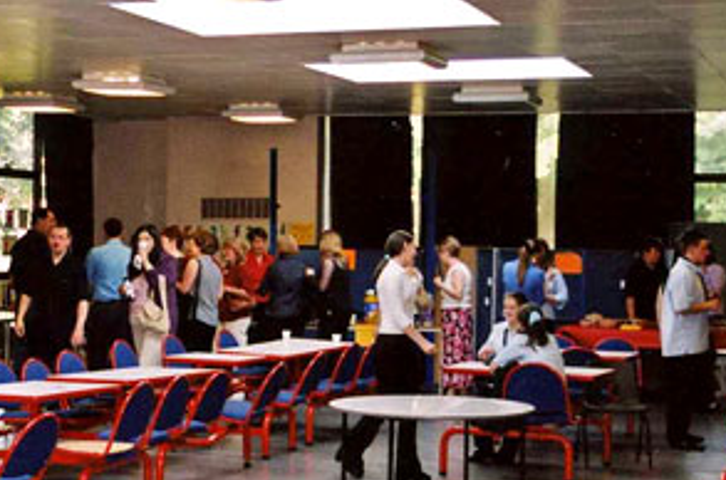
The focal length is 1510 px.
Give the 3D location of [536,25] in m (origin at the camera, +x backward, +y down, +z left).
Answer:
(-10.50, -1.46, -1.17)

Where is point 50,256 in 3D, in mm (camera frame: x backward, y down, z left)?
(-11236, 118, 2355)

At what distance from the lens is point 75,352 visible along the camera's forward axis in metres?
10.8

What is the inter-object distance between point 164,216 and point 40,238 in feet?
26.1

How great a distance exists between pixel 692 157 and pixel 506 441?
701 centimetres

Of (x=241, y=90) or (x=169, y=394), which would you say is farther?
(x=241, y=90)

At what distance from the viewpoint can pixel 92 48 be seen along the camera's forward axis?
11.9 metres

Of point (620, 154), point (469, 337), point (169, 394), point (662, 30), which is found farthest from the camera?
point (620, 154)

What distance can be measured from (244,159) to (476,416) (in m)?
11.6

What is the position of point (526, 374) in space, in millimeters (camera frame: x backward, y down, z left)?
(-9874, 878, -1054)

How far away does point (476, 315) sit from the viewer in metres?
17.0

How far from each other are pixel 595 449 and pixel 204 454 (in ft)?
10.1

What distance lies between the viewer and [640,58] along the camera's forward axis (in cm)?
1224

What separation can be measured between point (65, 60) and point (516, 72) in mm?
3902

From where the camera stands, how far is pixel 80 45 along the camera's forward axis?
1173 cm

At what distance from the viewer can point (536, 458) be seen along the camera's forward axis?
1147 cm

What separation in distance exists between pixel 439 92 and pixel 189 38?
426 cm

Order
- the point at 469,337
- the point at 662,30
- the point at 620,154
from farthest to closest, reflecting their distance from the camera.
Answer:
the point at 620,154
the point at 469,337
the point at 662,30

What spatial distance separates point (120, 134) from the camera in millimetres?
19386

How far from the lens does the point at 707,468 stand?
11.0 meters

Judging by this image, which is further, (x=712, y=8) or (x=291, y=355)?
(x=291, y=355)

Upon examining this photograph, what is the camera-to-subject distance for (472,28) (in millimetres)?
10646

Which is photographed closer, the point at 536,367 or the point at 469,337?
the point at 536,367
